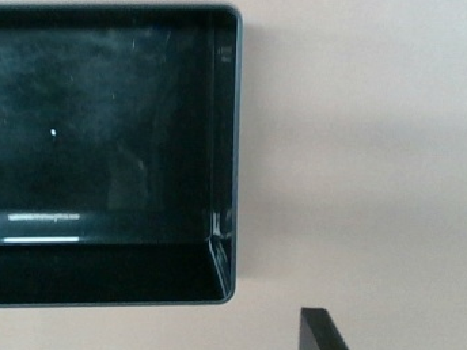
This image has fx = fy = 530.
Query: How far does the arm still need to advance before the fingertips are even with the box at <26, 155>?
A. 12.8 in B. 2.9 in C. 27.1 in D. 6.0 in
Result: A
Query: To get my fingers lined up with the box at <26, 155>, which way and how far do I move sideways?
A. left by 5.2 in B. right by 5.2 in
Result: A
